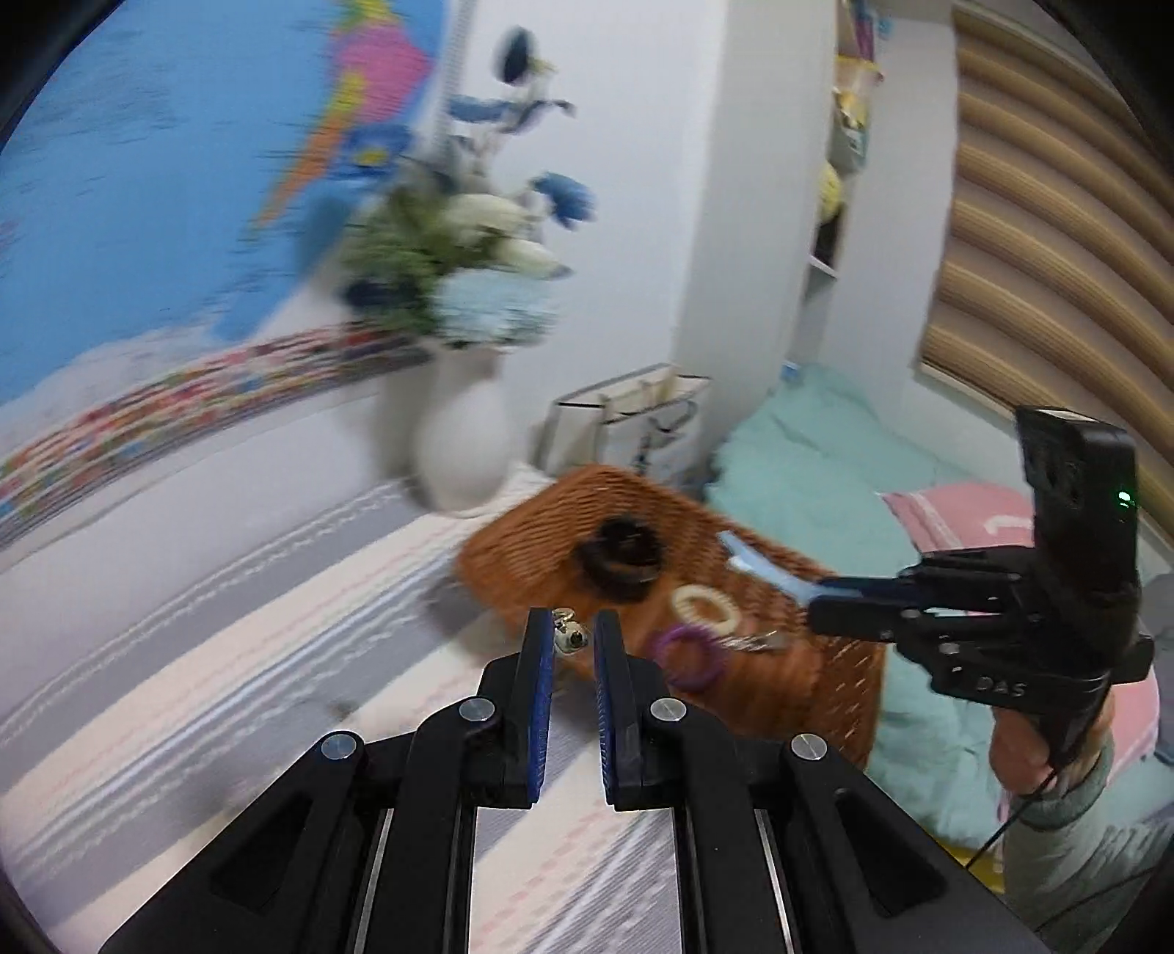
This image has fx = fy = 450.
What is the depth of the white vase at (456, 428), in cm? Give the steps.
Actual size ≈ 8.5 cm
Edge pixels: (417, 425), (511, 433)
Apparent size = √((511 - 417)² + (433 - 425)²) = 94 px
Depth = focal length × actual size / apparent size = 450 × 8.5 / 94 = 40.7 cm
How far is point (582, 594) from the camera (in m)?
0.34
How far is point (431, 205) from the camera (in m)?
0.30
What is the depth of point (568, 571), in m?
0.37
